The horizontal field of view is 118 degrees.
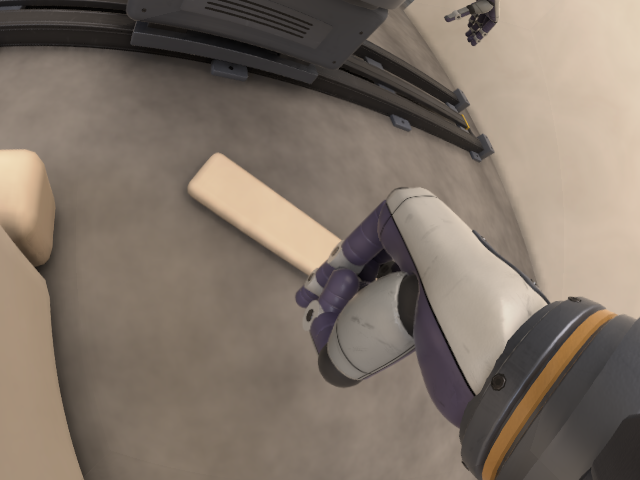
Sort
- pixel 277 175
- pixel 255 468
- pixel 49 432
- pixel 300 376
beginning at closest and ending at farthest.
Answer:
pixel 49 432 < pixel 255 468 < pixel 300 376 < pixel 277 175

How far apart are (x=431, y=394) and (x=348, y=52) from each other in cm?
46.6

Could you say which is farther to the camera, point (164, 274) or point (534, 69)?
point (534, 69)

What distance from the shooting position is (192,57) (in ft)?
1.283

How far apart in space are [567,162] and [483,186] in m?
0.365

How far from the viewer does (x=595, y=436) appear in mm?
29

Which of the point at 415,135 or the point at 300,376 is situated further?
the point at 415,135

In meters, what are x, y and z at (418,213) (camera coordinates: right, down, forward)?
(0.037, -0.010, 0.113)

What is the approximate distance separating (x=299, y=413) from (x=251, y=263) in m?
0.179

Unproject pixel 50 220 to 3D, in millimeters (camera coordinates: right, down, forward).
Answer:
(-235, -17, 199)

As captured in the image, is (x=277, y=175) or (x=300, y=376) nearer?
(x=300, y=376)

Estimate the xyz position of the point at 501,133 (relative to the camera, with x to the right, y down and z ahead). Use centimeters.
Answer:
(70.6, -41.4, 101.9)

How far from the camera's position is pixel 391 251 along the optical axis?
0.121 metres

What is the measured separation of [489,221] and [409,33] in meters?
0.944

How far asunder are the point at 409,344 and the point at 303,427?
277 millimetres

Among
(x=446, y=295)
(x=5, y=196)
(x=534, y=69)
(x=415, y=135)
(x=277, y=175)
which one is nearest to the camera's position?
(x=446, y=295)

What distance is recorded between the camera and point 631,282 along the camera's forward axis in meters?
0.635

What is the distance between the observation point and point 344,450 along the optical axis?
12.55 inches

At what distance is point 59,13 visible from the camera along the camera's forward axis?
23.8 centimetres

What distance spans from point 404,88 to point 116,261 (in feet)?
2.485

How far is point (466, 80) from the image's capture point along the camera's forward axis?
1114mm

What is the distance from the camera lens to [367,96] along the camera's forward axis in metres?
0.580

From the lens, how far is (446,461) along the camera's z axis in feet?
1.317
